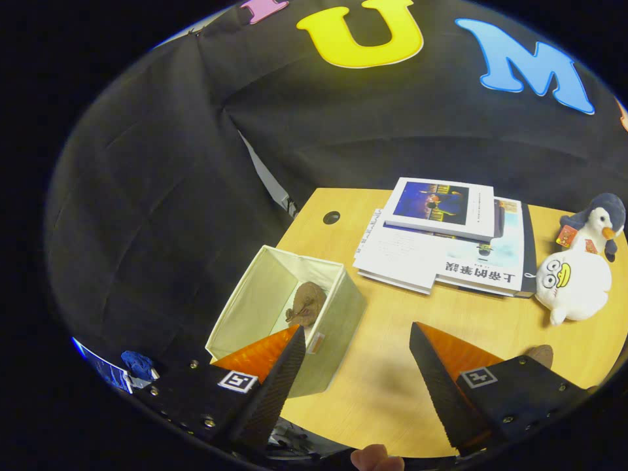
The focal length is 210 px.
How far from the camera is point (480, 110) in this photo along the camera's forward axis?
1.044 ft

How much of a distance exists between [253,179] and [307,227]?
477mm

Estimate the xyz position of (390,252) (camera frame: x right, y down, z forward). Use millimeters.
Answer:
(152, 40, 410)

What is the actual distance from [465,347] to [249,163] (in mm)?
1055

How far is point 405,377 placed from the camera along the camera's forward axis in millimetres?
286

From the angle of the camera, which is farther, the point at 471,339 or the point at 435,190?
the point at 435,190

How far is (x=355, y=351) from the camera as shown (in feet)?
1.208

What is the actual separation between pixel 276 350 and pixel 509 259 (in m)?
0.410

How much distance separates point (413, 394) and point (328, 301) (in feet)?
0.887

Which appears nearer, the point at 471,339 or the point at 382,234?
the point at 471,339

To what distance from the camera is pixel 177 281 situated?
0.756 meters

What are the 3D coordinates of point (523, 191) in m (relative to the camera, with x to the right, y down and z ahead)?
(0.585, -0.162, 0.386)

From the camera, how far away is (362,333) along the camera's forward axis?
0.390 metres

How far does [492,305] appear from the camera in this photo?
0.292m

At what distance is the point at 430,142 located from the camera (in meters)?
0.490

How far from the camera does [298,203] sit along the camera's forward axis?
107.7 centimetres

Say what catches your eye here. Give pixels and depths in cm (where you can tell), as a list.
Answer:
- penguin (596, 226)
- pale fabric storage box (332, 307): 29.7 cm
- wooden table (391, 366): 31.5 cm

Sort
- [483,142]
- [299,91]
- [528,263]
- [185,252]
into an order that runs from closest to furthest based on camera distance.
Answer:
[528,263], [483,142], [299,91], [185,252]
